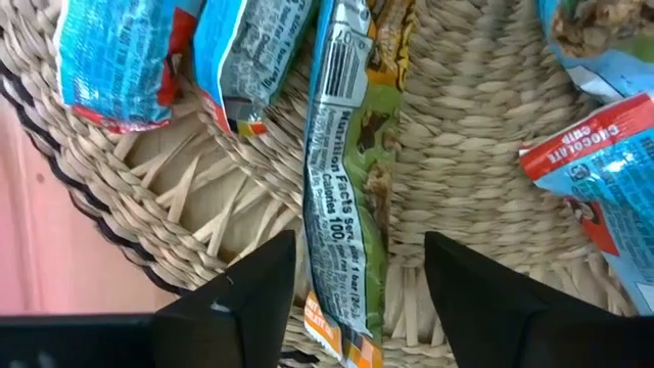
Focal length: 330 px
Seen from the camera, the green-wrapped bar at (x=345, y=175) lies at a depth of ninety-three millimetres.
Relative to the jaws, the side-to-side position of the green-wrapped bar at (x=345, y=175) is six millimetres to the left.
From the hand camera's perspective, the green-wrapped bar at (x=345, y=175) is offset from the gripper centerline by twenty-seven millimetres up.
